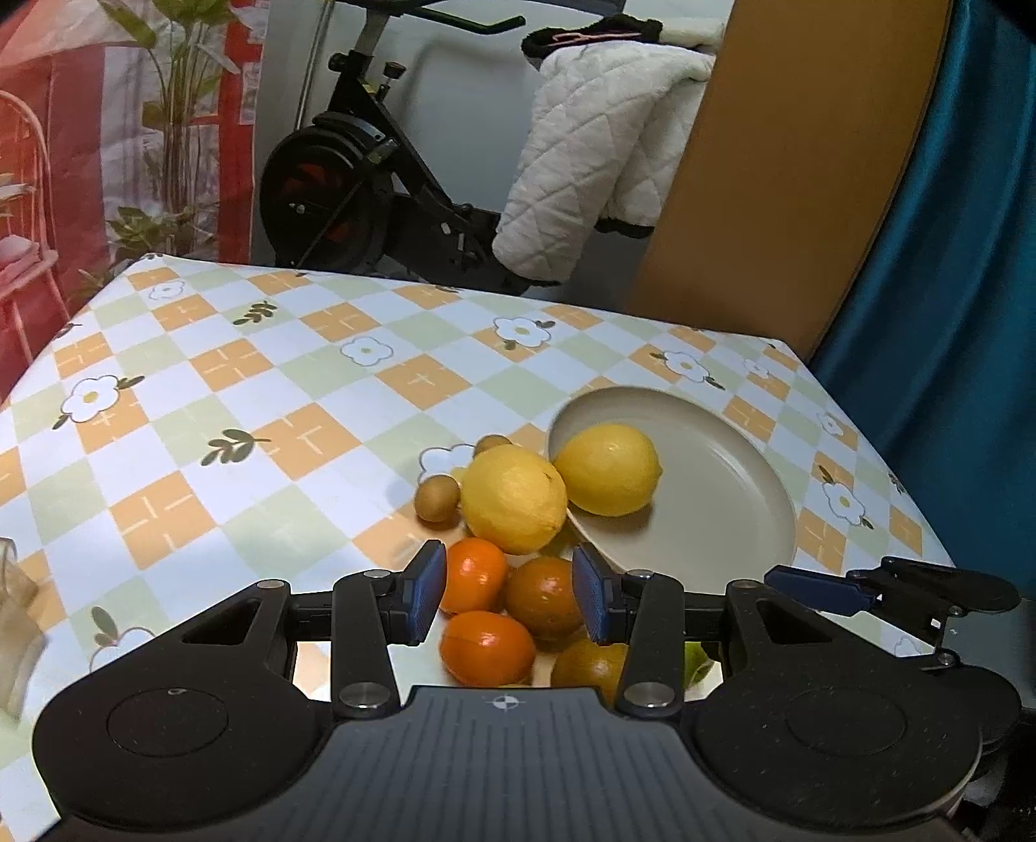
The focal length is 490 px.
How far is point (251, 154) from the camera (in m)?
0.826
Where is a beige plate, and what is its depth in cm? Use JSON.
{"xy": [717, 521], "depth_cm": 32.1}
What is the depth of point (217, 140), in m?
0.720
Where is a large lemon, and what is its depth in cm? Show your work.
Position in the image: (512, 492)
Endpoints: (465, 472), (561, 525)
Apparent size = √((561 − 465)² + (525 − 472)²) = 110 px
Actual size ≈ 5.7 cm
Depth = focal length × actual size ÷ apparent size = 490 × 5.7 ÷ 110 = 25.4 cm
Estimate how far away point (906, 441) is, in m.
0.517
